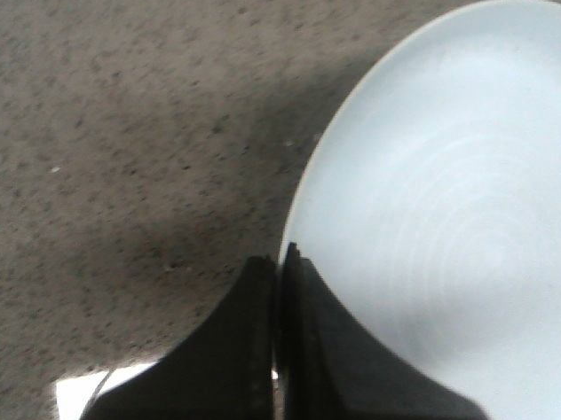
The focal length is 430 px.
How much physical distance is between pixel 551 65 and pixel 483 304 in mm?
103

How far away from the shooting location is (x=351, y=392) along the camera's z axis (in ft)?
0.206

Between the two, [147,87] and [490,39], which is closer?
[490,39]

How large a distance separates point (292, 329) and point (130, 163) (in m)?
0.145

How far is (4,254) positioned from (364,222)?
0.521ft

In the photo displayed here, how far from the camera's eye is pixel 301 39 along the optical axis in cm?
22.7

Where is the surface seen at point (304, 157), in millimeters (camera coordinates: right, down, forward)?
(12, -27, 221)

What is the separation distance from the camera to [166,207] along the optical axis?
0.209 meters

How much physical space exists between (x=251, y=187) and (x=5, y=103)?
0.398 ft

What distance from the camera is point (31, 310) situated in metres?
0.197

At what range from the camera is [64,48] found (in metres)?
0.210

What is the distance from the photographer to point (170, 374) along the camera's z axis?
66 millimetres

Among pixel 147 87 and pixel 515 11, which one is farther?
pixel 147 87

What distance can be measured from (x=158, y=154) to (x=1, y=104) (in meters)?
0.075

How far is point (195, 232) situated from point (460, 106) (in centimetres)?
13.0

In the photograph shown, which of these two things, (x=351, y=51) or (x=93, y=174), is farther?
(x=351, y=51)

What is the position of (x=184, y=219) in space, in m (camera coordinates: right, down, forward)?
(-0.046, 0.004, 0.210)

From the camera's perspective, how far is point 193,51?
218 millimetres

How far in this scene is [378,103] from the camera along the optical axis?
16.4 centimetres

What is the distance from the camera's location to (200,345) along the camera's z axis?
76 millimetres

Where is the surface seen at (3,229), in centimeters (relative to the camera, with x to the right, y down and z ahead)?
(-12.4, 0.9, 19.9)

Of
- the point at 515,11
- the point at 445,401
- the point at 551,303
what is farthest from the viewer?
the point at 551,303

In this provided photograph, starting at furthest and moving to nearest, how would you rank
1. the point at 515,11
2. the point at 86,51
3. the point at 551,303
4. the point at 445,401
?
the point at 86,51 → the point at 551,303 → the point at 515,11 → the point at 445,401
